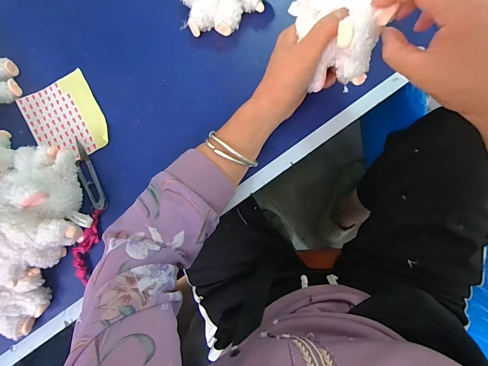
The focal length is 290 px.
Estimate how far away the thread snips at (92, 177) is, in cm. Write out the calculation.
Endpoints: (75, 139), (103, 209)
Real size ≈ 10.6 cm
Size in the image = √((103 − 75)² + (209 − 139)²) = 75 px
Depth = focal length × real size / size in the image = 290 × 10.6 / 75 = 41.0 cm
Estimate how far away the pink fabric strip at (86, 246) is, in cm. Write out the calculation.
Endpoints: (103, 209), (82, 283)
Real size ≈ 10.3 cm
Size in the image = √((103 − 82)² + (283 − 209)²) = 77 px
Depth = focal length × real size / size in the image = 290 × 10.3 / 77 = 38.8 cm
